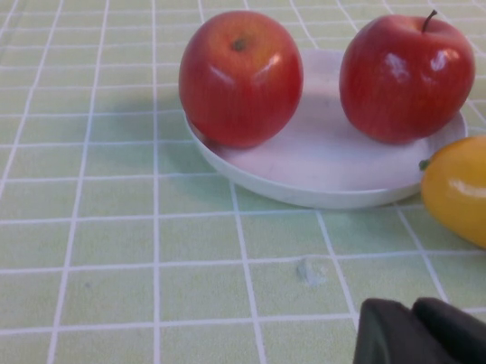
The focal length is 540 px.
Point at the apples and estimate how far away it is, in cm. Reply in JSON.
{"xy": [241, 79], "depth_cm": 31.6}
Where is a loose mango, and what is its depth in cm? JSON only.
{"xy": [458, 190], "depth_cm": 28.3}
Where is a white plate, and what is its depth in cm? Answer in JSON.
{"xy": [323, 166], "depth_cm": 35.4}
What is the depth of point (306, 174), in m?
0.35
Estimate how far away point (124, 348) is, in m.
0.25
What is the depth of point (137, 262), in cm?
29.5
